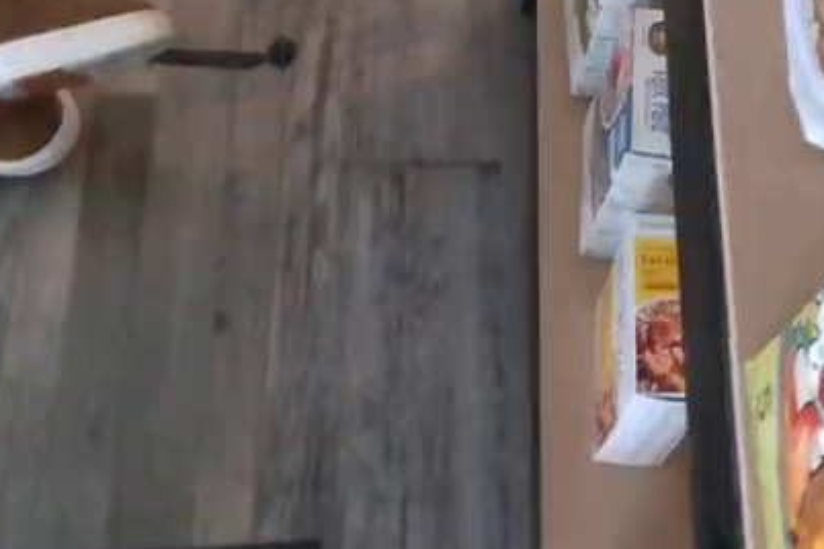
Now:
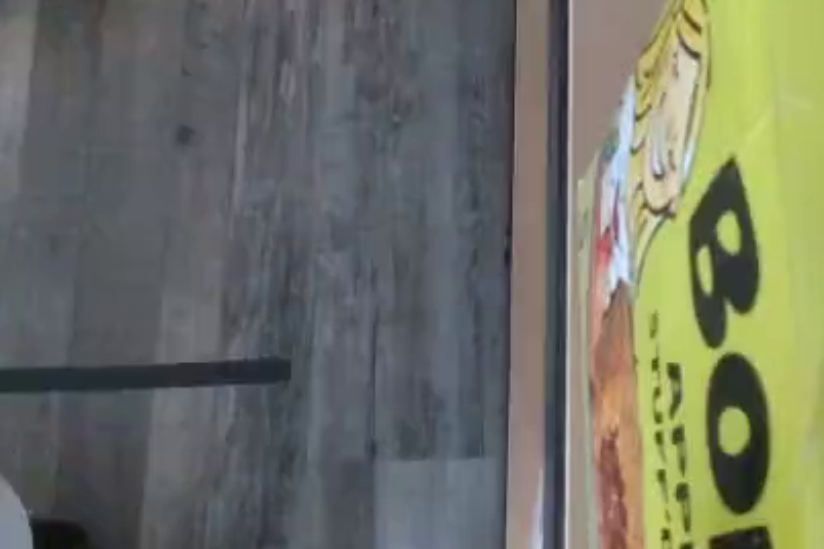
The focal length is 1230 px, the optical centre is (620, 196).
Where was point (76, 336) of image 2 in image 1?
[115, 521]
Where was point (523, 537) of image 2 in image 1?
out of view
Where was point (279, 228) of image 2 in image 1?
[312, 409]
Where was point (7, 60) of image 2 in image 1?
[50, 252]
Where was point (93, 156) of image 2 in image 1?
[132, 343]
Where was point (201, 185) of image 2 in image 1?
[237, 368]
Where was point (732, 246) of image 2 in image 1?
out of view
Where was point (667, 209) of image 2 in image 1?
out of view
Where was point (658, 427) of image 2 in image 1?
out of view
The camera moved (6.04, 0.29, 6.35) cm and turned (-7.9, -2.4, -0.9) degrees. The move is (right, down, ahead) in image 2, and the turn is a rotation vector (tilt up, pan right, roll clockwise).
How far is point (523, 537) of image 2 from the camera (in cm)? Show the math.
Same point in image 1: out of view, so can't triangulate
Depth ~ 89.1 cm
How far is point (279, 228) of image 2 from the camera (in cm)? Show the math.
Same point in image 1: (312, 409)
Lens distortion: small
Without the rotation = (312, 409) rotated by (7.9, 2.4, 0.9) degrees = (368, 232)
Disparity in x = 368 - 279 = 89 px
Pixels from centre = 368 - 620 = -252 px
Depth = (focal length * move right - pixels from centre * move ahead) / disparity = (1230 * 6.04 - (-252) * 6.35) / 89 = (7429.2 - (-1600.2)) / 89 = 9029.4 / 89 = 101.5 cm
